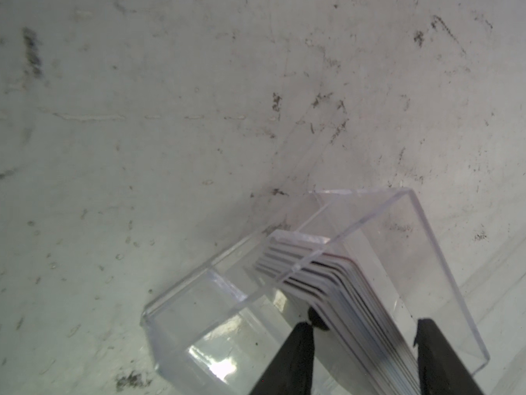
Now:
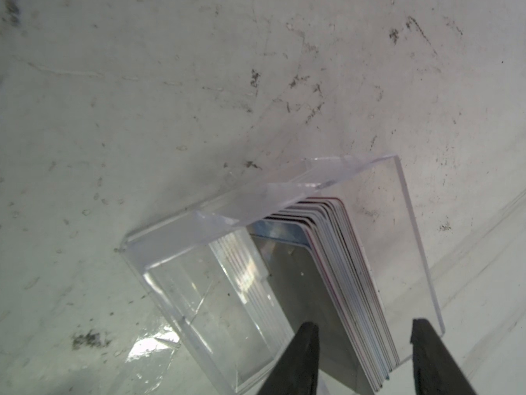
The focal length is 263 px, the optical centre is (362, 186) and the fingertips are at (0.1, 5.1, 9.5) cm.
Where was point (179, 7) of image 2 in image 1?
[196, 36]
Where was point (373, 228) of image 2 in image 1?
[406, 244]
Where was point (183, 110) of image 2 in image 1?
[207, 143]
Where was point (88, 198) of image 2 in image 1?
[120, 242]
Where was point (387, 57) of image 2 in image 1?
[412, 62]
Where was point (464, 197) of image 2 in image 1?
[499, 203]
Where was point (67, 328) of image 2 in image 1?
[109, 371]
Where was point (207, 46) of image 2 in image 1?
[226, 74]
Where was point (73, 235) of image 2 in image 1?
[109, 280]
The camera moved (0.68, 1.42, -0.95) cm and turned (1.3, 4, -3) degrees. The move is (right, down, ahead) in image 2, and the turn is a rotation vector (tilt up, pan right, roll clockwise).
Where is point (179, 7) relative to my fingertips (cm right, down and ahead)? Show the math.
Match in image 1: (196, 36)
Lens distortion: small, but non-square pixels can throw off triangulation
Estimated depth ~ 11.9 cm
Right of the camera ~ -8.3 cm
Down from the camera ~ -7.6 cm
From the fingertips = (right, down, depth) - fingertips = (-8.3, -7.6, 11.9) - (0.1, 5.1, 9.5) = (-8.4, -12.7, 2.4) cm
Would closing now pinch that exact spot? no
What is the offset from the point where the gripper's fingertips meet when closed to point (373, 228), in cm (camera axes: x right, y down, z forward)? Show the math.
Match in image 1: (406, 244)
Lens distortion: small
With the camera's turn undone = (406, 244) rotated by (-1.3, -4, 3) degrees = (384, 251)
Shift in y = 251 - 228 = 23 px
Pixels from centre = 251 - 186 = 65 px
Depth = (focal length * move down - pixels from centre * move ahead) / shift = (263 * 1.42 - 65 * (-0.95)) / 23 = (373.46 - (-61.75)) / 23 = 435.21 / 23 = 18.9 cm
Right of the camera ~ 0.7 cm
Down from the camera ~ 2.8 cm
From the fingertips = (right, down, depth) - fingertips = (0.7, 2.8, 18.9) - (0.1, 5.1, 9.5) = (0.6, -2.3, 9.4) cm
Would closing now pinch that exact spot? no
